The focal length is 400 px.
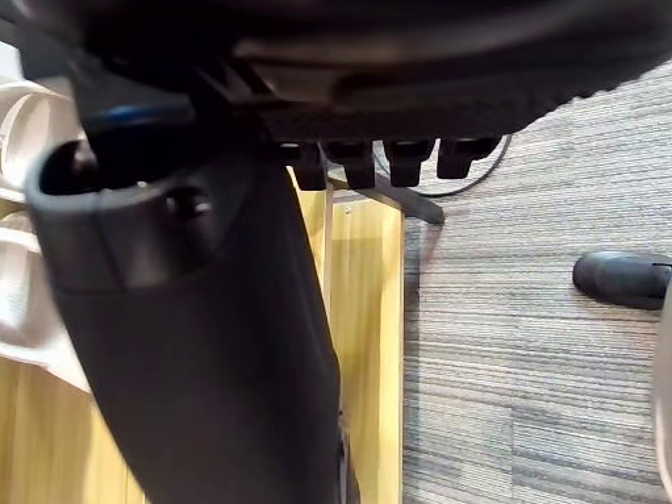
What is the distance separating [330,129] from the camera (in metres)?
0.061

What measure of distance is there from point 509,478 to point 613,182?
41.8 cm

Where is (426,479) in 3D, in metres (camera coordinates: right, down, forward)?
(0.138, 0.341, 0.589)

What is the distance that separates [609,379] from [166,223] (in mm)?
578

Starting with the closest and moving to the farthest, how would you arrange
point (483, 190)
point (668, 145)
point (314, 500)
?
point (314, 500) < point (668, 145) < point (483, 190)

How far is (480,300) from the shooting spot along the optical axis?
0.567m

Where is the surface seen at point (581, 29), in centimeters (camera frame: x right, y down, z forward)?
(2.6, -2.4, 3.9)

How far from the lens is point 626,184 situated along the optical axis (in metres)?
0.474

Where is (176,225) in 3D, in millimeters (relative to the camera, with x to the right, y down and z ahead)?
(-17, -3, 45)

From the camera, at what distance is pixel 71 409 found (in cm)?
30.1

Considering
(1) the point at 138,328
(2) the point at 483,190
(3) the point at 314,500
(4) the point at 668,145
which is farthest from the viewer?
(2) the point at 483,190

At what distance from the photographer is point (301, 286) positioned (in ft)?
0.204

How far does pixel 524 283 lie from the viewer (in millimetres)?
534

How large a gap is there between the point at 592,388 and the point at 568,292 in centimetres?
12.2

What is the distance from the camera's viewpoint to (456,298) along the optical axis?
1.926 feet

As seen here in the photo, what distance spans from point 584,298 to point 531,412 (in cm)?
16.8

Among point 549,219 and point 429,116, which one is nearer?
point 429,116

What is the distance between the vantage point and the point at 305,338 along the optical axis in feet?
0.201

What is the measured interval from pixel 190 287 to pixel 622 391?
577mm

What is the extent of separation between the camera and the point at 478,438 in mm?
553

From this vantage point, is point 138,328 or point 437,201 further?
point 437,201

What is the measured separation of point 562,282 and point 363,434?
335 millimetres

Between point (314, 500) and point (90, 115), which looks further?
point (314, 500)
